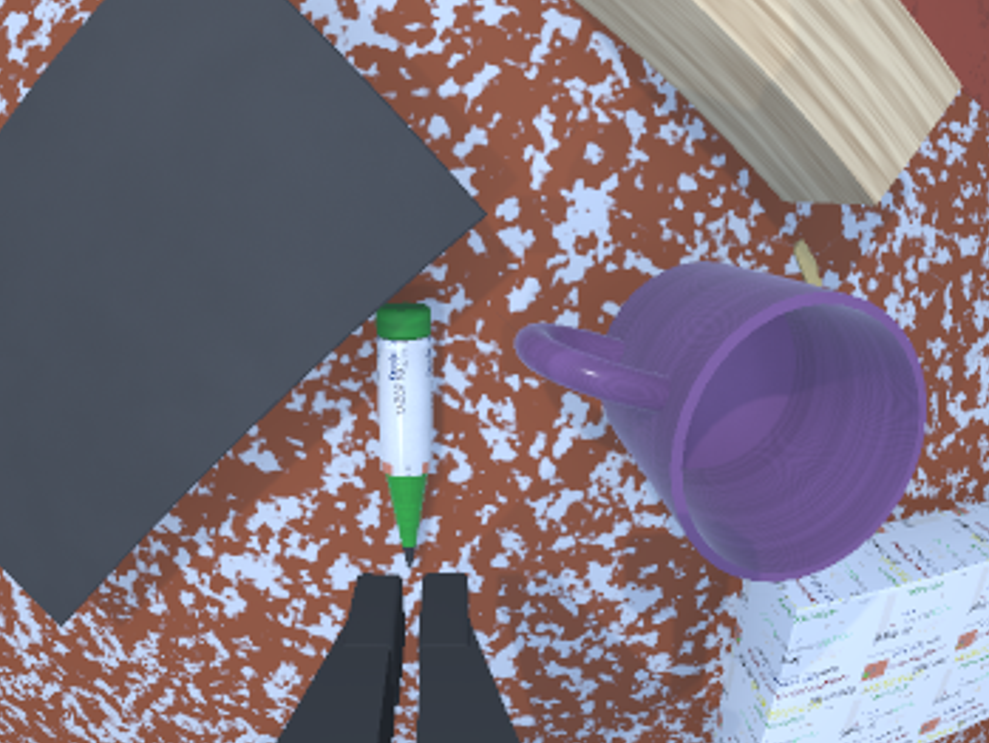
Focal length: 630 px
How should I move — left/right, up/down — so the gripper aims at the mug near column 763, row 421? 12.7 cm right and 0.4 cm up should do it.
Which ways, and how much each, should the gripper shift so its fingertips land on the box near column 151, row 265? Approximately 8.3 cm left, 6.7 cm up and 6.9 cm forward.
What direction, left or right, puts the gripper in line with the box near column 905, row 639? It's right for the box near column 905, row 639.
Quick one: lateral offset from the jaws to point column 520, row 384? Maybe 3.2 cm right.
